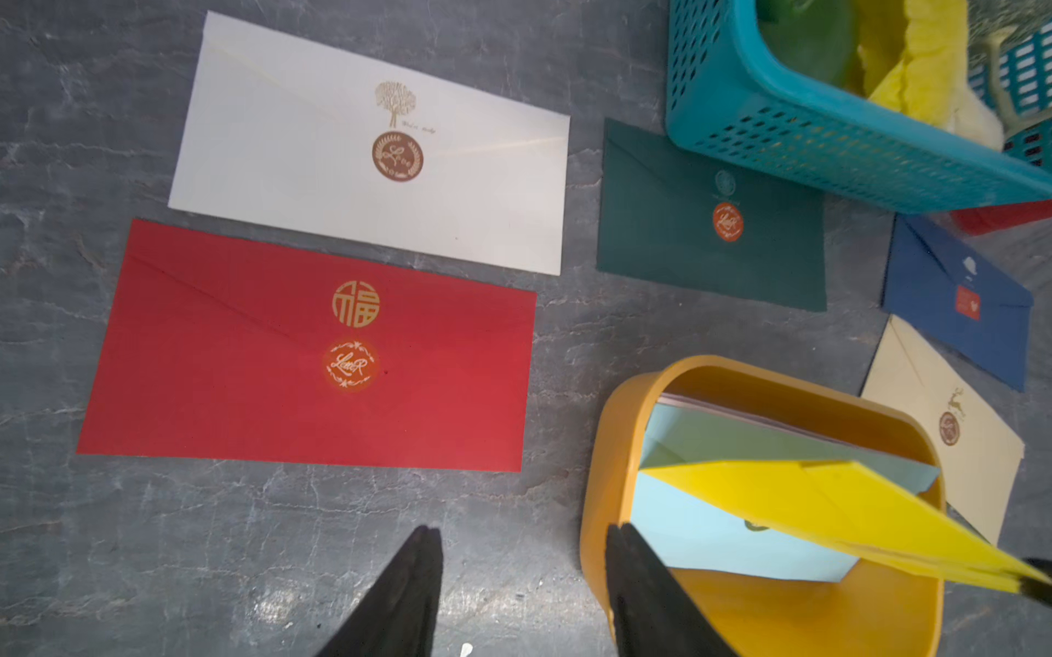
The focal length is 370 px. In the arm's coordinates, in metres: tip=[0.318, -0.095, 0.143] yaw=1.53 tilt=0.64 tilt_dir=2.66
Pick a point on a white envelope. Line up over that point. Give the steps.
White envelope: pixel (286, 160)
Going straight down, the gripper lands at: (454, 442)
Offset right in the picture ~ -0.097 m
Offset up in the picture ~ 0.153 m
Picture right, in the arm's axes = (cos(yaw), sin(yaw)) = (cos(1.53), sin(1.53)) = (0.041, 0.999)
Picture up, in the arm's axes = (-sin(yaw), cos(yaw)) = (-0.999, 0.041)
Move = offset right * picture right + offset up * picture up = -0.097 * (0.041, 0.999) + 0.153 * (-0.999, 0.041) = (-0.157, -0.091) m
Goal = tip + move = (0.318, -0.095) + (-0.157, -0.091) = (0.161, -0.186) m
Distance to move = sqrt((-0.157)**2 + (-0.091)**2) = 0.181 m
Lined up already (within 0.02 m)? 0.181 >= 0.02, so no
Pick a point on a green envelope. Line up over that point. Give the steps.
Green envelope: pixel (703, 224)
Going straight down, the gripper lands at: (454, 442)
Offset right in the picture ~ 0.189 m
Offset up in the picture ~ 0.146 m
Picture right, in the arm's axes = (cos(yaw), sin(yaw)) = (cos(1.53), sin(1.53)) = (0.041, 0.999)
Picture up, in the arm's axes = (-sin(yaw), cos(yaw)) = (-0.999, 0.041)
Move = offset right * picture right + offset up * picture up = 0.189 * (0.041, 0.999) + 0.146 * (-0.999, 0.041) = (-0.138, 0.195) m
Goal = tip + move = (0.318, -0.095) + (-0.138, 0.195) = (0.180, 0.100) m
Distance to move = sqrt((-0.138)**2 + 0.195**2) = 0.239 m
Lined up already (within 0.02 m)? 0.239 >= 0.02, so no
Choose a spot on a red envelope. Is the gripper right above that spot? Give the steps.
Red envelope: pixel (275, 352)
Going straight down, the gripper lands at: (454, 442)
Offset right in the picture ~ -0.097 m
Offset up in the picture ~ 0.050 m
Picture right, in the arm's axes = (cos(yaw), sin(yaw)) = (cos(1.53), sin(1.53)) = (0.041, 0.999)
Picture up, in the arm's axes = (-sin(yaw), cos(yaw)) = (-0.999, 0.041)
Move = offset right * picture right + offset up * picture up = -0.097 * (0.041, 0.999) + 0.050 * (-0.999, 0.041) = (-0.054, -0.095) m
Goal = tip + move = (0.318, -0.095) + (-0.054, -0.095) = (0.264, -0.190) m
Distance to move = sqrt((-0.054)**2 + (-0.095)**2) = 0.109 m
Lined up (within 0.02 m)? 0.109 >= 0.02, so no
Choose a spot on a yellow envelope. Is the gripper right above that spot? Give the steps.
Yellow envelope: pixel (911, 381)
Going straight down, the gripper lands at: (454, 442)
Offset right in the picture ~ 0.420 m
Offset up in the picture ~ 0.028 m
Picture right, in the arm's axes = (cos(yaw), sin(yaw)) = (cos(1.53), sin(1.53)) = (0.041, 0.999)
Picture up, in the arm's axes = (-sin(yaw), cos(yaw)) = (-0.999, 0.041)
Move = offset right * picture right + offset up * picture up = 0.420 * (0.041, 0.999) + 0.028 * (-0.999, 0.041) = (-0.011, 0.421) m
Goal = tip + move = (0.318, -0.095) + (-0.011, 0.421) = (0.307, 0.326) m
Distance to move = sqrt((-0.011)**2 + 0.421**2) = 0.421 m
Lined up (within 0.02 m)? 0.421 >= 0.02, so no
